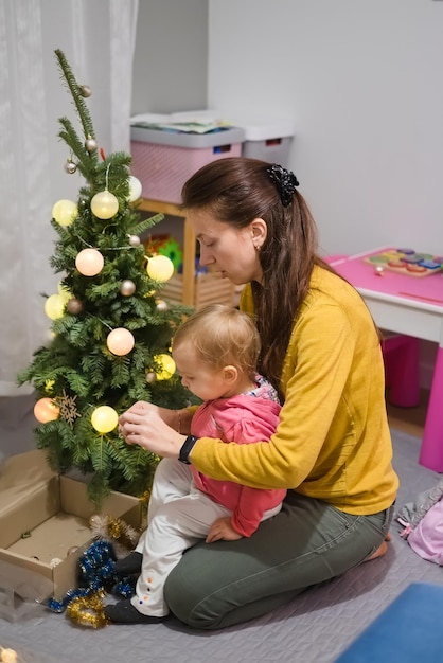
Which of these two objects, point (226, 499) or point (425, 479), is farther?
point (425, 479)

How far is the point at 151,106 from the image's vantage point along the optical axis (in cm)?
268

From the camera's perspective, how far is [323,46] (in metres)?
2.55

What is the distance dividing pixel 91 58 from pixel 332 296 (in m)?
1.11

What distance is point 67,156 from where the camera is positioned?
6.77ft

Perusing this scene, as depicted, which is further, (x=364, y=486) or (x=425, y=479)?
(x=425, y=479)

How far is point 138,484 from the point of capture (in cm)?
166

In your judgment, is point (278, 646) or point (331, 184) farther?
point (331, 184)

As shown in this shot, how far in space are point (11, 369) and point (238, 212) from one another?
3.49 feet

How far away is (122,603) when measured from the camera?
145cm

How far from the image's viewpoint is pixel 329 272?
1422 mm

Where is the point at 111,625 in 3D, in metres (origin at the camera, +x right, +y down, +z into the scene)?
(-0.21, 0.55, 1.45)

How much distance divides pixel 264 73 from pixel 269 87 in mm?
53

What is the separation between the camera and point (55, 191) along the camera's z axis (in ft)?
6.93

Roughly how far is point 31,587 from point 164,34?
1.91m

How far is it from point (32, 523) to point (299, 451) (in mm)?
714

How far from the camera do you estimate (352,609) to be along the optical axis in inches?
59.7

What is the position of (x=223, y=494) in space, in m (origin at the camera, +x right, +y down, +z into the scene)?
(0.00, 0.30, 1.41)

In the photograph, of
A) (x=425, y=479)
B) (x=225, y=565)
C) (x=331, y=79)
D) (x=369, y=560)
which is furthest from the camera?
(x=331, y=79)

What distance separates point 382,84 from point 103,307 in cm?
137

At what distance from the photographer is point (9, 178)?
2.01m

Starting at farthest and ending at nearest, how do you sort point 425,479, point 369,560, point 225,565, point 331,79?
point 331,79
point 425,479
point 369,560
point 225,565

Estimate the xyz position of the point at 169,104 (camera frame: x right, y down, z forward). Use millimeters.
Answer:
(-187, -808, 2748)
